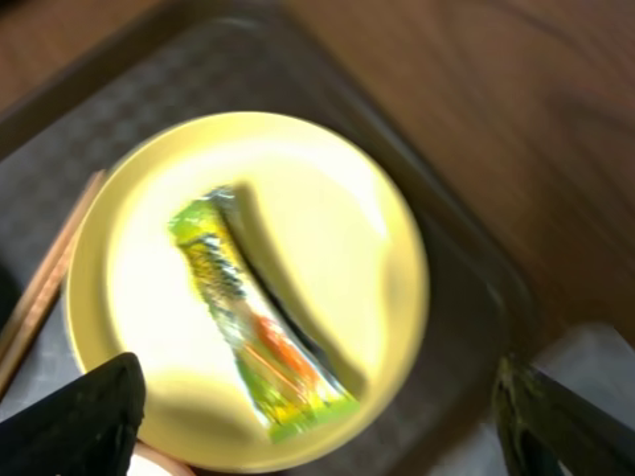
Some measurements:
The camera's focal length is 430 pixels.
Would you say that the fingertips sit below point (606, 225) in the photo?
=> Yes.
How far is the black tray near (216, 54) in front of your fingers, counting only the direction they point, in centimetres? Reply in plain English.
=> 20.8 centimetres along the approach axis.
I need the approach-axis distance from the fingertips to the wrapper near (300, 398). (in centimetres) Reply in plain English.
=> The wrapper near (300, 398): 9.7 centimetres.
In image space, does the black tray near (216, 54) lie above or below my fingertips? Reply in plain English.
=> In the picture, the black tray near (216, 54) is above the fingertips.
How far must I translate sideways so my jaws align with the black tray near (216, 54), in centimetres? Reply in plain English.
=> 6.0 centimetres left, more or less.
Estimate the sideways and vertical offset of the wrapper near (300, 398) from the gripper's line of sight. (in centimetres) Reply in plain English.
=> You'd go 0.7 centimetres left and 9.9 centimetres down.
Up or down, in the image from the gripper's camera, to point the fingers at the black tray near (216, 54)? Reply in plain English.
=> Up, as the camera sees it.
